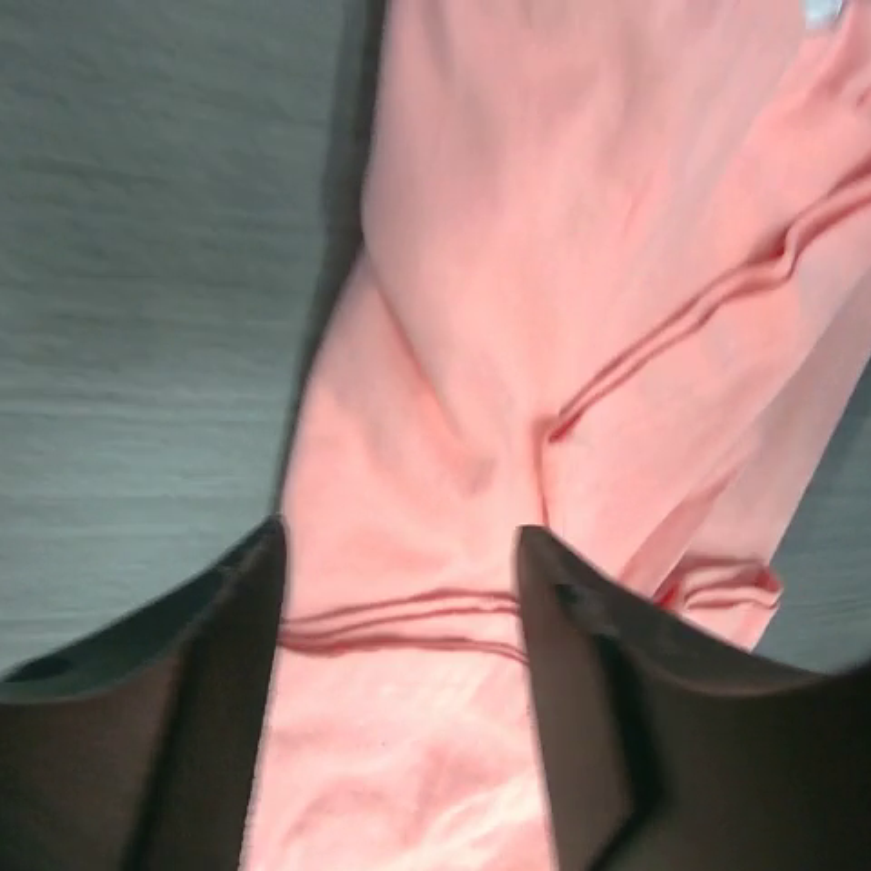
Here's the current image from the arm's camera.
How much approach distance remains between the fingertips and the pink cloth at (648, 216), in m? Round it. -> Still 0.11 m.
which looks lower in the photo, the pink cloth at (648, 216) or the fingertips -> The fingertips are lower in the photo.
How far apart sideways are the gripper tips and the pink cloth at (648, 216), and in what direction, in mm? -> 72 mm to the right, roughly.
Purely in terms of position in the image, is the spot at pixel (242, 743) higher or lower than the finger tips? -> The spot at pixel (242, 743) is lower in the image.
